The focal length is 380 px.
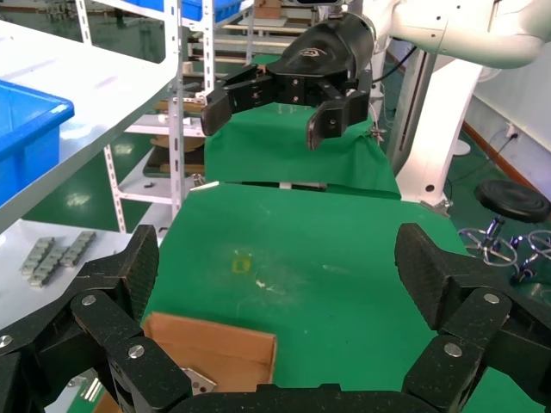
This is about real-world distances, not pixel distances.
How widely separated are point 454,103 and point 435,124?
0.12 metres

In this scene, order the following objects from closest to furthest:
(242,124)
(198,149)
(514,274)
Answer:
(242,124), (198,149), (514,274)

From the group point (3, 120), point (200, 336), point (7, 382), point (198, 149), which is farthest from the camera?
point (198, 149)

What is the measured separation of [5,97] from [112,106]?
0.559 feet

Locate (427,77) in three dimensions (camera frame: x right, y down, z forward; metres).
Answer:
(0.655, -0.563, 1.676)

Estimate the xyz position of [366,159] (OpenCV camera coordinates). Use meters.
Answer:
(0.315, -0.165, 1.342)

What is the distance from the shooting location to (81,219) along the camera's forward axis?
6.722ft

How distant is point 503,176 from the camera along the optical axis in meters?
2.89

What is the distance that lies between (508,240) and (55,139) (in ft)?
7.99

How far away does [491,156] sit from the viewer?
3108 millimetres

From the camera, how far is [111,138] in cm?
46.3

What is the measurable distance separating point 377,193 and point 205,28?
802 millimetres

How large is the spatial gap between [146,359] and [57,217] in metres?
2.31

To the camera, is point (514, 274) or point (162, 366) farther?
point (514, 274)

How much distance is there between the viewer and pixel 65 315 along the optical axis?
0.338ft

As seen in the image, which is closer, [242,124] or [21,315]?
[21,315]

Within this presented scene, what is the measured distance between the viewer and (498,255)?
1981mm

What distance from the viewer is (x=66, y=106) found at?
358 mm

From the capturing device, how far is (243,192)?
88.2 centimetres

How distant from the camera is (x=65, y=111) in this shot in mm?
352

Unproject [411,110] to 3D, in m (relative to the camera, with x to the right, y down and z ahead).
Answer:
(0.624, -0.443, 1.776)

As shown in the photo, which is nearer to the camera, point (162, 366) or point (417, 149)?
point (162, 366)

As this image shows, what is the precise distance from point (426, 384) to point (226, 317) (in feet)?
1.71
